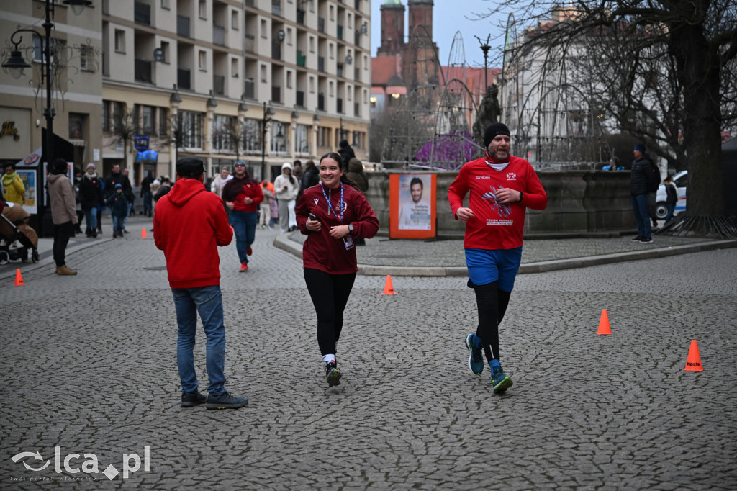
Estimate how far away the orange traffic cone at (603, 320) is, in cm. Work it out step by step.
Edge pixels: (604, 309), (604, 334)
True span ≈ 24.7 cm
Span in pixels = 334 − 309 = 25 px
Focal length ≈ 940 px
Depth = focal length × true span ÷ span in pixels = 940 × 24.7 ÷ 25 = 928.7 cm
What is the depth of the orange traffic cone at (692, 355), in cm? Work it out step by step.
Edge pixels: (694, 339), (693, 371)
True span ≈ 24.6 cm
Span in pixels = √((694 − 693)² + (371 − 339)²) = 32 px
Depth = focal length × true span ÷ span in pixels = 940 × 24.6 ÷ 32 = 722.6 cm
